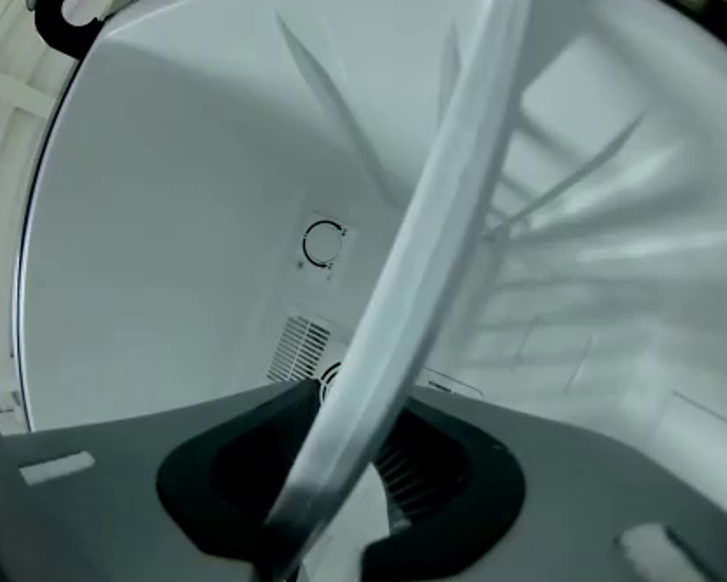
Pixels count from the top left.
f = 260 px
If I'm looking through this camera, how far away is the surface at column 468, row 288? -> 22.5 cm.
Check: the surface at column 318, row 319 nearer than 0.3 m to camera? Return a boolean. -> True
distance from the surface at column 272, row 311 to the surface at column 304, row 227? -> 9.2 cm.
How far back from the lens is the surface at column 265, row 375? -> 26.9 cm.
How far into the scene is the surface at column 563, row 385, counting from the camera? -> 21.0 cm.
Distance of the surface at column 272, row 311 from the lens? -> 26.1 cm.
